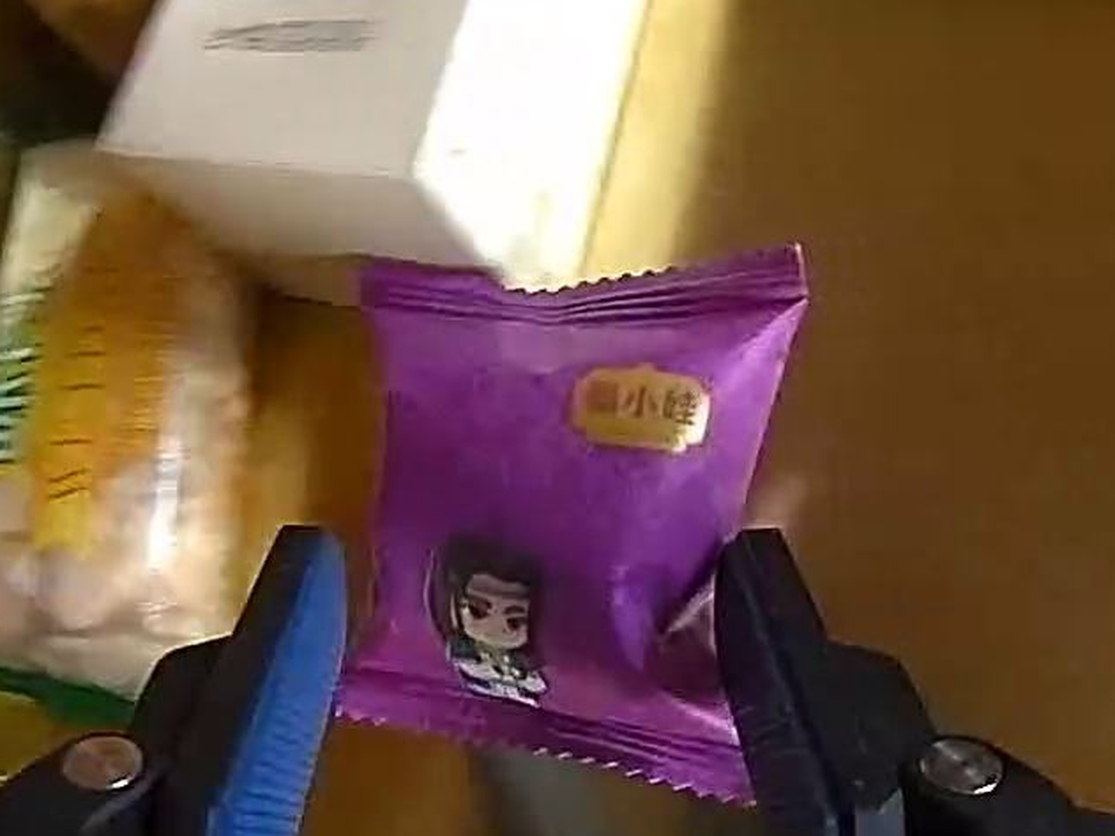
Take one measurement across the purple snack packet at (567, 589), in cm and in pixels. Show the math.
True span ≈ 5.3 cm
Endpoints: (559, 753), (583, 286)
Span in the image = √((583 - 559)² + (753 - 286)²) = 468 px
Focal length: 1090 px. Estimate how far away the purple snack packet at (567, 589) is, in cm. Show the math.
Distance from the camera = focal length × true span / span in the image = 1090 × 5.3 / 468 = 12.3 cm
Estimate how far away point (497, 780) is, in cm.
13.5
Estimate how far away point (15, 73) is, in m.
0.187
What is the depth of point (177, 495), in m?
0.141
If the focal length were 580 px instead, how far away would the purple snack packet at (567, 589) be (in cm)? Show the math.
Distance from the camera = focal length × true span / span in the image = 580 × 5.3 / 468 = 6.6 cm
